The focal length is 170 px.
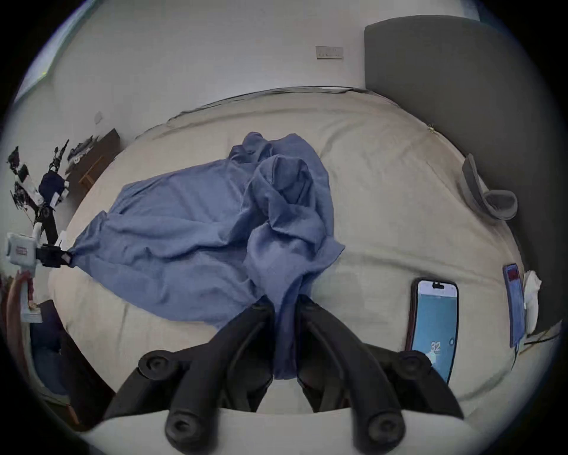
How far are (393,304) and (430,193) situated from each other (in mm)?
227

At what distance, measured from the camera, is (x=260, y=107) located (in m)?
0.599

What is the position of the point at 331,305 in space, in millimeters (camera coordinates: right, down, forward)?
(52, 85, 169)

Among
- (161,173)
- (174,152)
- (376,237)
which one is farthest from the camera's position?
(174,152)

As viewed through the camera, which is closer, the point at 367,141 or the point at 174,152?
the point at 367,141

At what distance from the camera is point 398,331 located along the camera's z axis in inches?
5.40

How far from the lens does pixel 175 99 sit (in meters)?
0.895

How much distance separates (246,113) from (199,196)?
1.610 feet

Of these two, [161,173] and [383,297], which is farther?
[161,173]

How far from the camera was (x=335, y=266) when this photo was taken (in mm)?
193

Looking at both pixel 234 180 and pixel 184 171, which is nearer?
pixel 234 180

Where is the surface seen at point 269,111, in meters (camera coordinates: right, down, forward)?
(-0.056, -0.443, 0.542)

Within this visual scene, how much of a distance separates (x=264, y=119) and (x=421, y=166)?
481mm

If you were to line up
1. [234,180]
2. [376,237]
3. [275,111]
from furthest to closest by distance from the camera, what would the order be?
[275,111]
[234,180]
[376,237]

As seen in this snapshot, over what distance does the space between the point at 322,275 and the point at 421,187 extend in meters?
0.260

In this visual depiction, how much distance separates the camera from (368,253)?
19.6 cm

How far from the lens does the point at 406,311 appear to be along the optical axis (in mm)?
147

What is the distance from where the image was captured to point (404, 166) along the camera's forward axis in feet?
0.928

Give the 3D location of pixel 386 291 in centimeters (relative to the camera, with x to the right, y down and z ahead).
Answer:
(12.0, 7.5, 16.6)

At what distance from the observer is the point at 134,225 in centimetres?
24.1

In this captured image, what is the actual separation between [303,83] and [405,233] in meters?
1.230

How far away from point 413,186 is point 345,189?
14.3cm

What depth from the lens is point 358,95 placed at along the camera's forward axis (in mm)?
664
